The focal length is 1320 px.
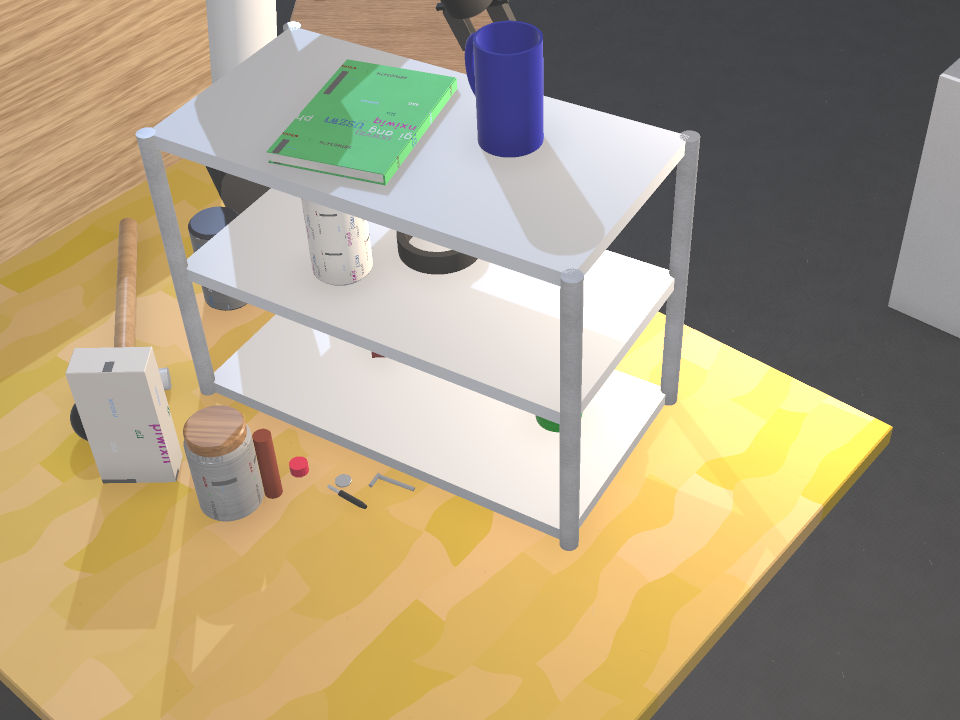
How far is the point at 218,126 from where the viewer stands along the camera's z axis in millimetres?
1343

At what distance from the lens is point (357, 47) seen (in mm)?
1451

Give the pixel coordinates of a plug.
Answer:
[348,497]

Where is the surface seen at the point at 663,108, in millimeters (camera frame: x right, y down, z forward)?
(448, -613, 3218)

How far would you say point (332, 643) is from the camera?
1308 millimetres

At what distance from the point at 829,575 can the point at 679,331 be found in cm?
87.4

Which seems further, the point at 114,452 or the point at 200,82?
the point at 200,82

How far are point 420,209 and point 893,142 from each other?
214.2 centimetres

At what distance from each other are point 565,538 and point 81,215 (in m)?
0.971

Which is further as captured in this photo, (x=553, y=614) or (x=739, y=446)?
(x=739, y=446)

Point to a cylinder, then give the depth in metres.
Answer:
(267,463), 1.414 metres

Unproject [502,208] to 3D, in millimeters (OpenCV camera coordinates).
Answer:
(21, -140, 1221)

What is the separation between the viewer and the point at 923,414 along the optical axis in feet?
7.946

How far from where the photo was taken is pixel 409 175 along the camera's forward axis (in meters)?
1.266

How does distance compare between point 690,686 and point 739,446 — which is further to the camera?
point 690,686

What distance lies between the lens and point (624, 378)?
1548 millimetres

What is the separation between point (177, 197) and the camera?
1.882 meters

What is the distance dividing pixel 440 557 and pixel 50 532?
0.427 meters

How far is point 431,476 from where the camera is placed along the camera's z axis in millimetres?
1448
